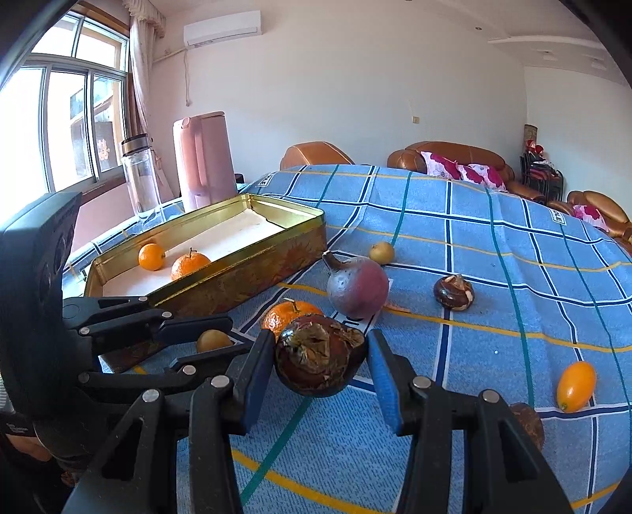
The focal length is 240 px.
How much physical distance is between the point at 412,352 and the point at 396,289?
7.8 centimetres

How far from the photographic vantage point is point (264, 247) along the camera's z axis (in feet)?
0.729

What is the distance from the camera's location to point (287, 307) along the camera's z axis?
156 millimetres

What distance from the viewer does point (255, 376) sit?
8.1cm

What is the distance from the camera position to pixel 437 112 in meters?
2.267

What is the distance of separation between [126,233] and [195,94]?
231.6 cm

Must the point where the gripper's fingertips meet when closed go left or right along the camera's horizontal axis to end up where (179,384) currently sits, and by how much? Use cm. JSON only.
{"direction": "left", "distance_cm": 6.9}

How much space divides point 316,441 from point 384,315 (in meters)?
0.117

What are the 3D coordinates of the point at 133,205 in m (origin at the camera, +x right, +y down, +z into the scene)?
(-0.371, -0.133, 0.368)

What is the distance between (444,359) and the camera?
151 mm

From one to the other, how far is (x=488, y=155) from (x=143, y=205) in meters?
3.555

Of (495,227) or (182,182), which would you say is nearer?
(495,227)

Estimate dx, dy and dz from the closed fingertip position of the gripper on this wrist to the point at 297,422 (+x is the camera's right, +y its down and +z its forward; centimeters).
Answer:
(-1.4, 5.3, -0.6)

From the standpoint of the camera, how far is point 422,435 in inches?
1.97

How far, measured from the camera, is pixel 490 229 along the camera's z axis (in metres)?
0.308

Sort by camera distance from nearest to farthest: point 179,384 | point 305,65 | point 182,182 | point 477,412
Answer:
point 477,412
point 179,384
point 182,182
point 305,65

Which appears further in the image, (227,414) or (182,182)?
(182,182)

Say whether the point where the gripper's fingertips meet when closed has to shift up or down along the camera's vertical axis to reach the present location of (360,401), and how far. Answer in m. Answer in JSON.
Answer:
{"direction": "down", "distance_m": 0.043}

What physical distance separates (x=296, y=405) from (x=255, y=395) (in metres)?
0.068

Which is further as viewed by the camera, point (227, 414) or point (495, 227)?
point (495, 227)

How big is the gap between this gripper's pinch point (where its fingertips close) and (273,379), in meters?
0.053

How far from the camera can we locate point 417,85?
2057 mm

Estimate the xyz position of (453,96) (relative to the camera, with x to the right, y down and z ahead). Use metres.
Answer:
(1.729, -2.265, 2.144)

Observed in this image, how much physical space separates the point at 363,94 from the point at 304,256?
2682 millimetres

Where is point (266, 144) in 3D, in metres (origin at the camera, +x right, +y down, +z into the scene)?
(-0.543, -1.322, 2.217)

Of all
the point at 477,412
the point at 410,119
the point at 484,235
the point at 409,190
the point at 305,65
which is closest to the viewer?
the point at 477,412

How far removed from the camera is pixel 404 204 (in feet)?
1.259
